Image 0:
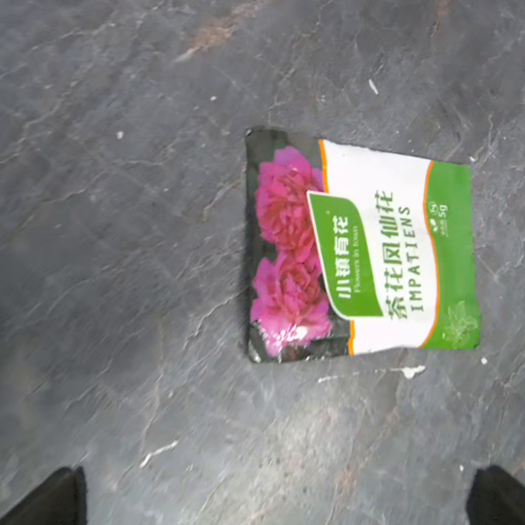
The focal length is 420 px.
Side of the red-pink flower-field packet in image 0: right.
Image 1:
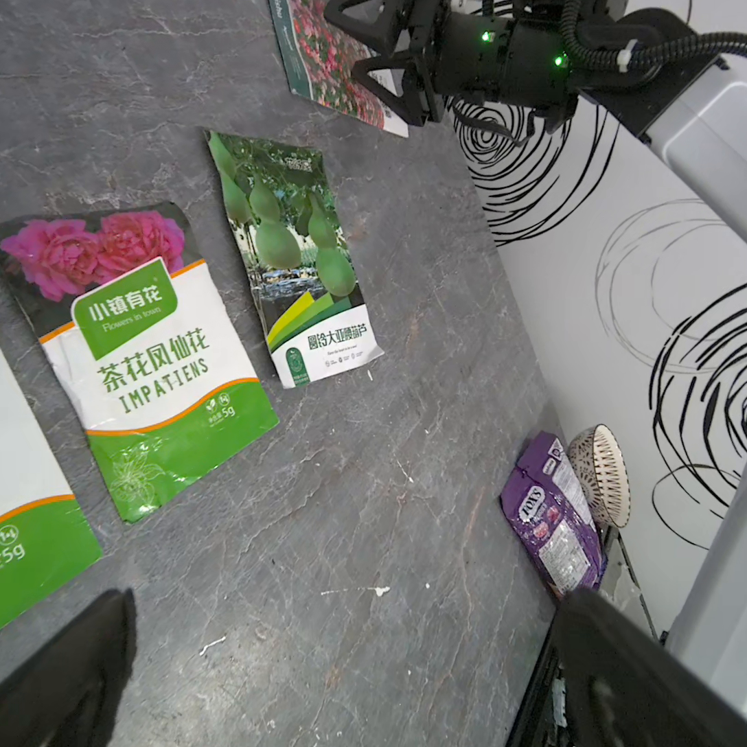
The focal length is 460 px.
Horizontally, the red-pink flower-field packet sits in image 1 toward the left.
